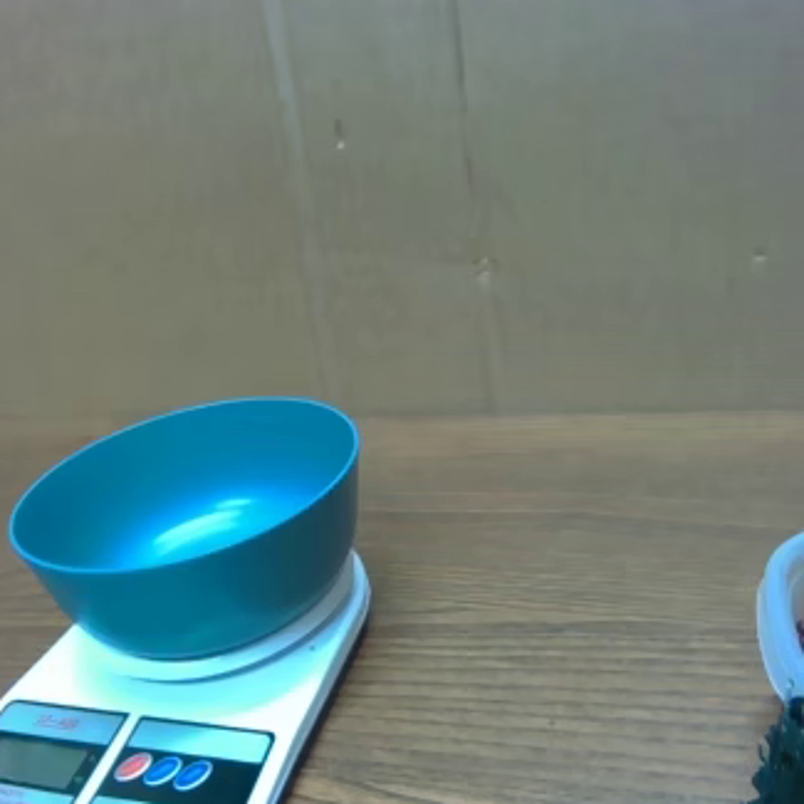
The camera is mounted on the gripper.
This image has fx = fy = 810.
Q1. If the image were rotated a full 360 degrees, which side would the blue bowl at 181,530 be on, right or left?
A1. Left

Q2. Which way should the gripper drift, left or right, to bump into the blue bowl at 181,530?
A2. Left

